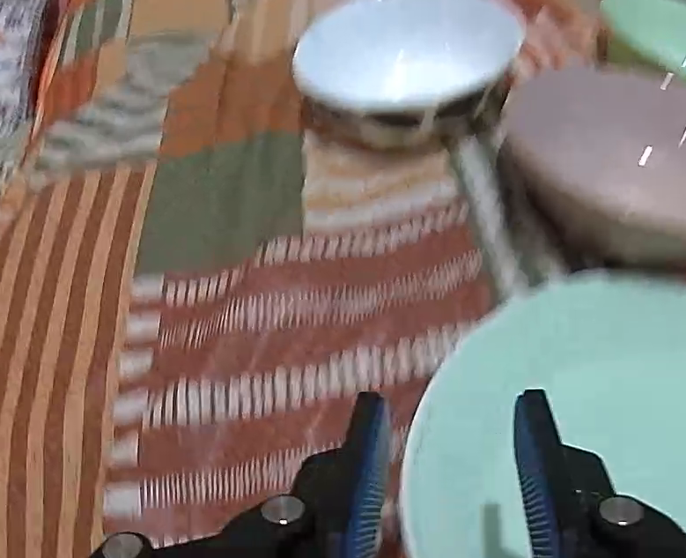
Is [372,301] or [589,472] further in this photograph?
[372,301]

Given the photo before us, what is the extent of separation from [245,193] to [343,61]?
11.7 cm

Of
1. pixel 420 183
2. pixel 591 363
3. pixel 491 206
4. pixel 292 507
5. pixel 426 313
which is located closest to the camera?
pixel 292 507

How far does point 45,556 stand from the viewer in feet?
0.67

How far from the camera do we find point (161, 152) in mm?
356

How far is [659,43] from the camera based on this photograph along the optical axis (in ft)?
1.16

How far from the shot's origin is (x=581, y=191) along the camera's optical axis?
20.6 centimetres

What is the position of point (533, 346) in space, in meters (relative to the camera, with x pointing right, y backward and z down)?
(0.078, -0.212, 0.028)

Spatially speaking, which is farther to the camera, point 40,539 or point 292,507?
point 40,539

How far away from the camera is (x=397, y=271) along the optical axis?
10.34 inches

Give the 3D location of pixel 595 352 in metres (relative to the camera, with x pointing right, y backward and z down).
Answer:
(0.106, -0.209, 0.032)

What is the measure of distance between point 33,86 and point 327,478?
0.65m

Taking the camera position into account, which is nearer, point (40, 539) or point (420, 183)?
point (40, 539)

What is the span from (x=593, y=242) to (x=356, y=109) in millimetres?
151

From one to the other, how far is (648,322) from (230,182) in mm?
248

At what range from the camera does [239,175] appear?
32.9cm

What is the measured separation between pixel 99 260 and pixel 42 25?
18.89 inches

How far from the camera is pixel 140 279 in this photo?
0.30 metres

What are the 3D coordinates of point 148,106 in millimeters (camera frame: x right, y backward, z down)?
(-156, -387, -130)

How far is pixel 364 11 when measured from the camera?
356 mm

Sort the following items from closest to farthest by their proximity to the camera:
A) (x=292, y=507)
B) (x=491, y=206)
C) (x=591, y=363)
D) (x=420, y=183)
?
(x=292, y=507) < (x=591, y=363) < (x=491, y=206) < (x=420, y=183)

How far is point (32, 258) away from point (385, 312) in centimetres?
23.7

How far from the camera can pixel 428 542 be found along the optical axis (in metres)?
0.16
